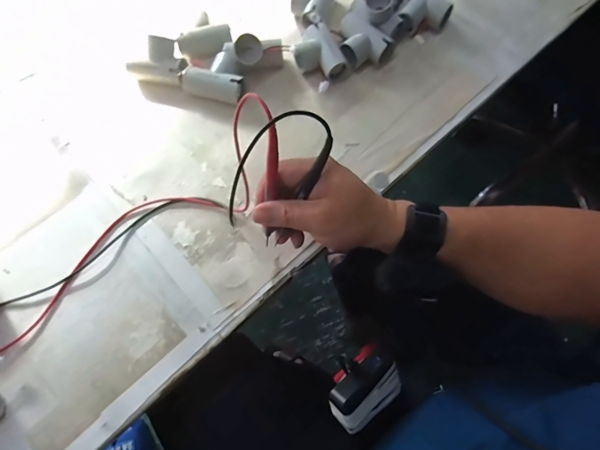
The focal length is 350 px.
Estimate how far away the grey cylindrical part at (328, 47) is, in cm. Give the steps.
Opposite edges: (310, 25), (339, 74)
Physical size ≈ 7.5 cm
Size in the image = √((339 − 310)² + (74 − 25)²) = 57 px
Distance = focal length × physical size ÷ size in the image = 350 × 7.5 ÷ 57 = 46.1 cm
